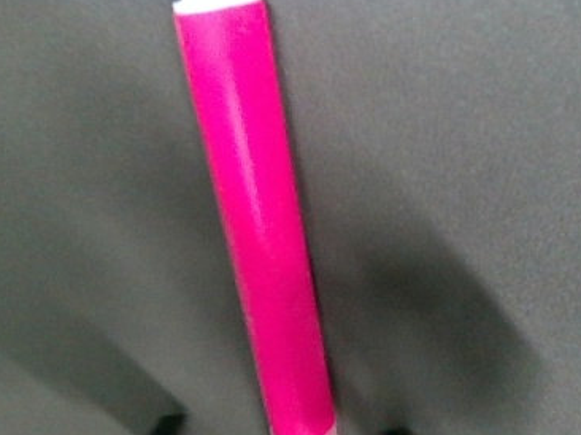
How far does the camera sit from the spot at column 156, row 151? Approximately 12.7 cm
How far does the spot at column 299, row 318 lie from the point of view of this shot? Approximately 12.4 cm
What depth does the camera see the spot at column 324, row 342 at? Approximately 13.6 cm
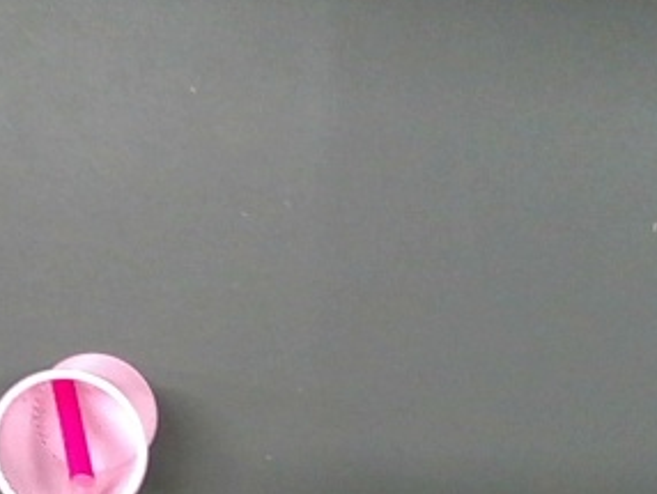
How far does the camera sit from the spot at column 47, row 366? Approximately 56.1 cm
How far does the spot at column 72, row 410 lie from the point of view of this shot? Approximately 52.0 cm
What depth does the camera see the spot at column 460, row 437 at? Approximately 58.5 cm
